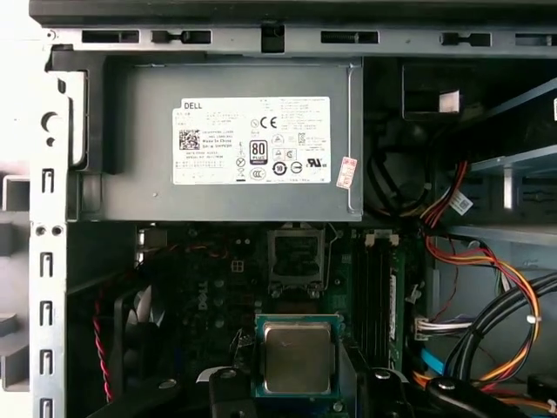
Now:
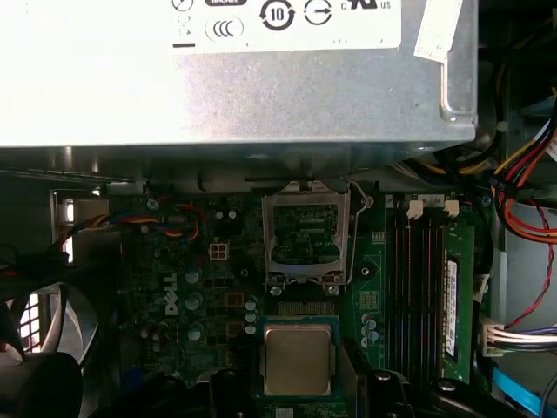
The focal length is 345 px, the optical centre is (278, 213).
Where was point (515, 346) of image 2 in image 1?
[433, 332]
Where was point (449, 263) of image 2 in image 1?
[392, 276]
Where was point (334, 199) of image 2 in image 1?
[315, 233]
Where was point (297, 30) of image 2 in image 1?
[287, 175]
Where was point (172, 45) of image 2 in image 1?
[235, 180]
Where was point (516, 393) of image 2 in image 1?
[434, 363]
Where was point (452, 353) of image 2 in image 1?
[393, 338]
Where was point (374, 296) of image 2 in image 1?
[343, 299]
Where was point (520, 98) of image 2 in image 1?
[443, 165]
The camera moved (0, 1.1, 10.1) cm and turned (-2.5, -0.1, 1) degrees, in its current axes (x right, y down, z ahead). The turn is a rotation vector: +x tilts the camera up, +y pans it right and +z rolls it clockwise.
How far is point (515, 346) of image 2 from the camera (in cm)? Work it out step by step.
Same point in image 1: (433, 332)
Lens distortion: small
With the camera's turn undone = (433, 332) rotated by (2.5, 0.1, -1) degrees = (433, 313)
Disparity in x = 433 - 515 = -82 px
Pixels from centre = 433 - 278 = 155 px
Depth = (focal length × move right - pixels from centre × move ahead) / disparity = (345 × 0 - 155 × 10.1) / (-82) = (0 - 1565.5) / (-82) = -1565.5 / (-82) = 19.1 cm
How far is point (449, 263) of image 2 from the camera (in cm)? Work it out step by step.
Same point in image 1: (392, 276)
Lens distortion: small
With the camera's turn undone = (392, 276) rotated by (2.5, 0.1, -1) degrees = (393, 259)
Disparity in x = 393 - 449 = -56 px
Pixels from centre = 393 - 278 = 115 px
Depth = (focal length × move right - pixels from centre × move ahead) / disparity = (345 × 0 - 115 × 10.1) / (-56) = (0 - 1161.5) / (-56) = -1161.5 / (-56) = 20.7 cm
